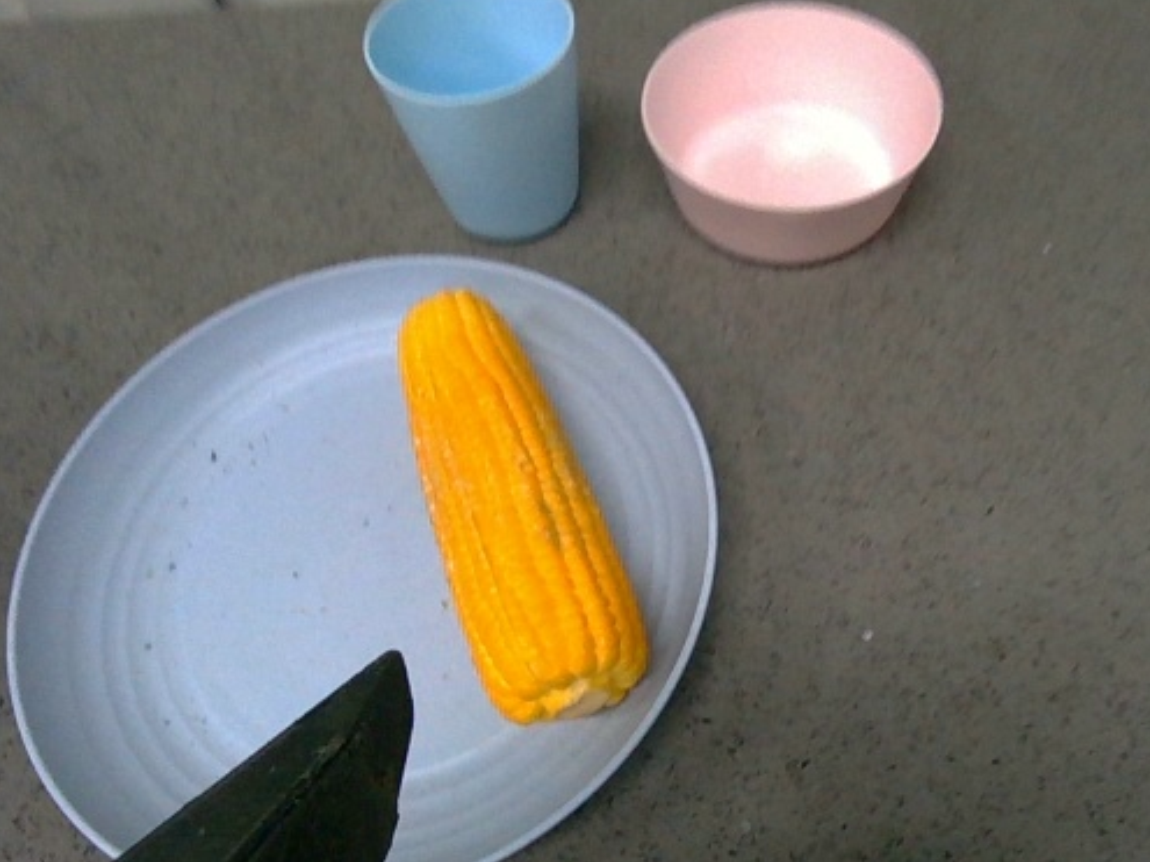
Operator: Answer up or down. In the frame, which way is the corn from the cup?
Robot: Down.
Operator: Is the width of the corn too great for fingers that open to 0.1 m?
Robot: No.
